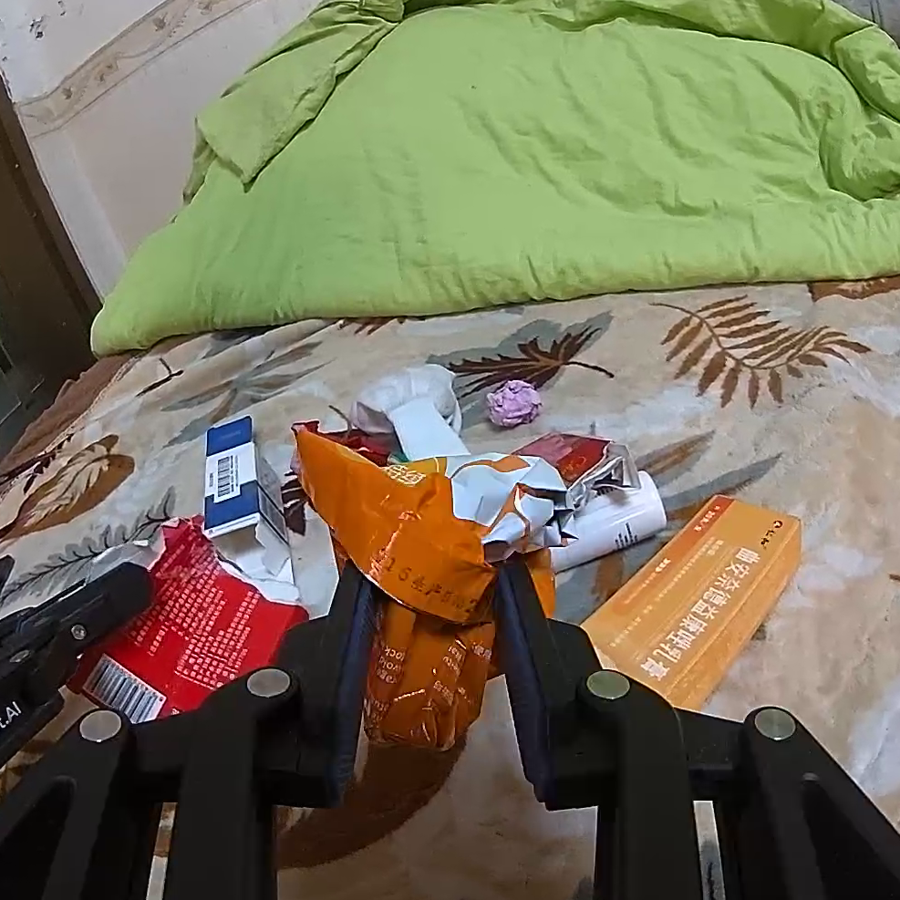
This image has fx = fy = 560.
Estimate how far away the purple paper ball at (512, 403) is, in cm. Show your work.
Real span ≈ 3.4 cm
Edge pixels: (486, 411), (540, 396)
Span in pixels = √((540 - 486)² + (411 - 396)²) = 56 px
Distance from the camera = focal length × real span / span in pixels = 560 × 3.4 / 56 = 34.0 cm
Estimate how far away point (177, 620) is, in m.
0.182
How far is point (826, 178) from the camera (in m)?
0.419
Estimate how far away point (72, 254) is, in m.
0.985
